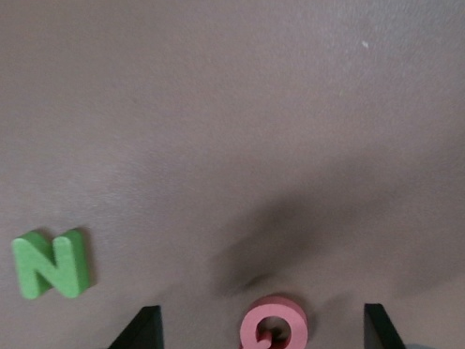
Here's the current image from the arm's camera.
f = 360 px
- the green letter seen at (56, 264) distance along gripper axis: 0.6 inches
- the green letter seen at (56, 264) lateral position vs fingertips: Left: 4.0 inches
